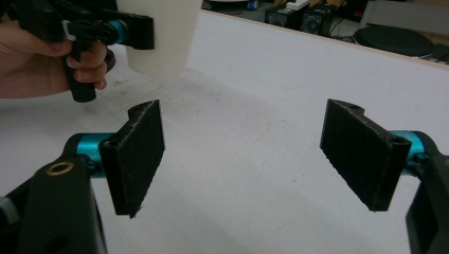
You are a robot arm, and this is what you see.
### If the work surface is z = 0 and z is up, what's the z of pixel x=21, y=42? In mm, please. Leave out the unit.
97

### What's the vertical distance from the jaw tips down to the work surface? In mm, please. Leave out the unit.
91

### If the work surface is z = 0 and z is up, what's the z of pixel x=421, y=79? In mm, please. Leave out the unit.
0

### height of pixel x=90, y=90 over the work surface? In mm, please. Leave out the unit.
34

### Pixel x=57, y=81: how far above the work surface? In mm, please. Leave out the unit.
47

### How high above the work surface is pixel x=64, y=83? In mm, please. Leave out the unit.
43

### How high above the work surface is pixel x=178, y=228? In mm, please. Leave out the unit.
0

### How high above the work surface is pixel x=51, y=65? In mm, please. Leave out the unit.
63

